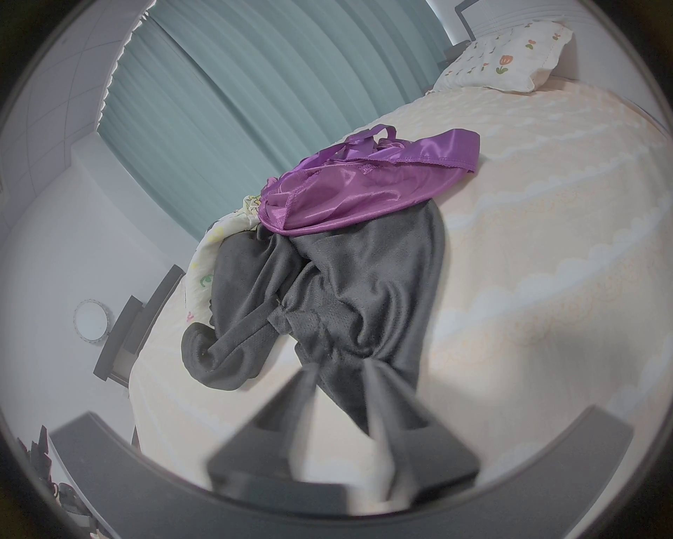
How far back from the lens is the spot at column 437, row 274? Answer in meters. around 0.097 meters
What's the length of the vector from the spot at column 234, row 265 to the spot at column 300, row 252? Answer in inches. around 2.8 inches
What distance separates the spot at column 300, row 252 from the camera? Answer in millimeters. around 168 millimeters
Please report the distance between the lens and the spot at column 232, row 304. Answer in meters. around 0.148 meters
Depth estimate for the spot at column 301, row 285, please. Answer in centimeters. around 15.1 centimeters
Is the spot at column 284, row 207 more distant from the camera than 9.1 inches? no
